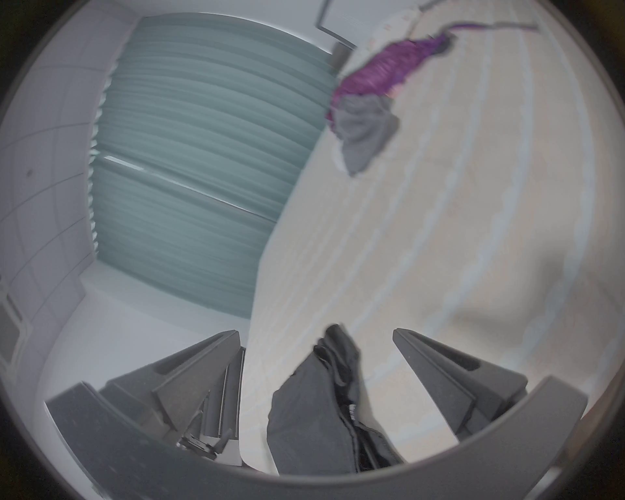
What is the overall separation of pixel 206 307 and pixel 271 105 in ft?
8.623

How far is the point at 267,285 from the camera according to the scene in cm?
86.9

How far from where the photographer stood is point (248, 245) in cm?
179.4

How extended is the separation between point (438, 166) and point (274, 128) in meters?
1.509

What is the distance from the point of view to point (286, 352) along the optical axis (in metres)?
0.388

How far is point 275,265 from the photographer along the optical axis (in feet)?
2.773

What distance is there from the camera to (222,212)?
1560 millimetres

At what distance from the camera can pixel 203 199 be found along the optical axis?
1.455 meters

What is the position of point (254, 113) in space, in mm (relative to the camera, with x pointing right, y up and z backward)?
(-487, 1163, -1146)

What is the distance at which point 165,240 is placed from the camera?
157.8cm

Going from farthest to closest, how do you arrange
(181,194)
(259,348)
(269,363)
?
(181,194) → (259,348) → (269,363)

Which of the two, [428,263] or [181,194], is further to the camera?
[181,194]

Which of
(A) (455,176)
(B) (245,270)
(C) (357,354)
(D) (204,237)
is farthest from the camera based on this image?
(B) (245,270)

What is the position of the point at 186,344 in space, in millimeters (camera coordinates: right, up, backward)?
(-1667, -1239, -1727)

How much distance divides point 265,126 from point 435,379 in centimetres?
168.3

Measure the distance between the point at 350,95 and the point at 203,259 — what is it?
2.085 m

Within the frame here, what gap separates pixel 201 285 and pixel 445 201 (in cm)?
249.6

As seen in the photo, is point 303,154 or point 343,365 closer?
point 343,365

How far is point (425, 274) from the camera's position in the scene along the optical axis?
0.160 meters

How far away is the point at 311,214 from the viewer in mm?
598

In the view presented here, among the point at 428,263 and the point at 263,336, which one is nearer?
the point at 428,263

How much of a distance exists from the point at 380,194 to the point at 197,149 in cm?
169.0

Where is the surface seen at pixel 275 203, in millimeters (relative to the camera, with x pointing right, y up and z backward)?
(-354, 455, -1605)
